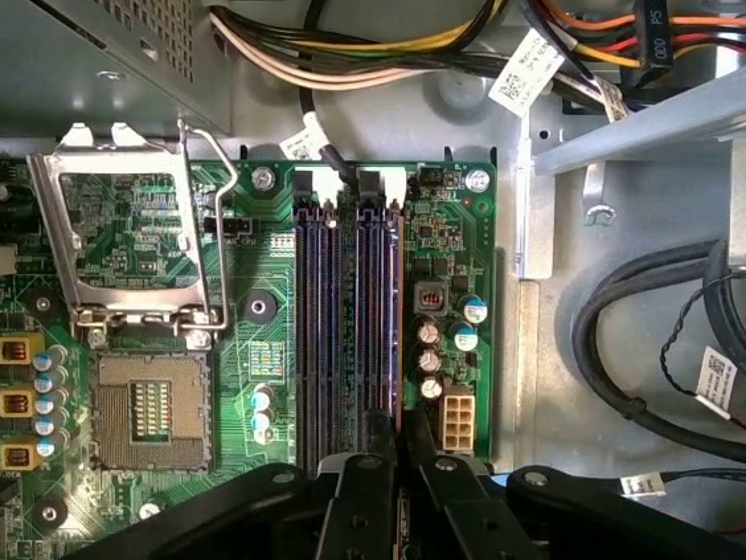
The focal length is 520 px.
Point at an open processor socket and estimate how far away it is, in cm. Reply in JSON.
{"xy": [150, 411], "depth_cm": 18.0}
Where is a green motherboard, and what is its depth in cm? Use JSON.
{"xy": [451, 260], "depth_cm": 17.7}
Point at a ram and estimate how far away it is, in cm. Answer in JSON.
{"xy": [396, 323], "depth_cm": 16.5}
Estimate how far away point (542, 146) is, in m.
0.179
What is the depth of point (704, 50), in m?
0.173
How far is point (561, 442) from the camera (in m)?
0.196
